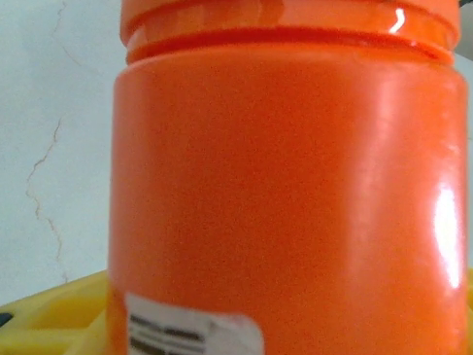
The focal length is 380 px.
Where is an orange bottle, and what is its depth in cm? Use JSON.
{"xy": [289, 150], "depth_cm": 5.1}
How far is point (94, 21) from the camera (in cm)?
40.6
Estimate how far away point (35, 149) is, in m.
0.298
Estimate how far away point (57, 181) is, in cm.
28.6
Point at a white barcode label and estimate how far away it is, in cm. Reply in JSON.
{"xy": [169, 333], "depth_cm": 5.3}
